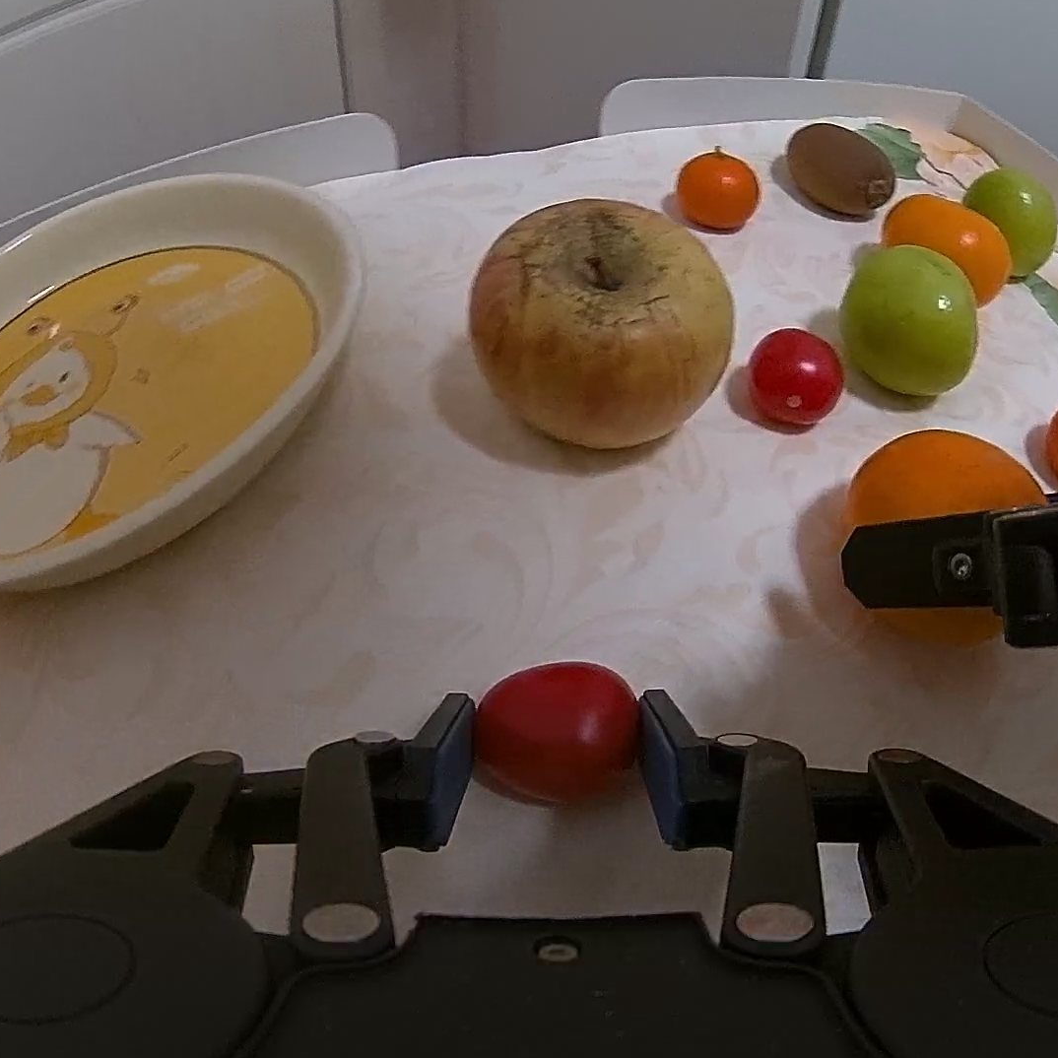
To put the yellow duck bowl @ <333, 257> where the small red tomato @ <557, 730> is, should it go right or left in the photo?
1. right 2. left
1
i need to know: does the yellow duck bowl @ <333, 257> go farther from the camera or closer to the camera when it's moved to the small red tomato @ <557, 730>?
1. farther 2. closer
2
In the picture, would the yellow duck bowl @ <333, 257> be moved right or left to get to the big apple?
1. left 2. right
2
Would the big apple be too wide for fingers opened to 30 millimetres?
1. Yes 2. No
1
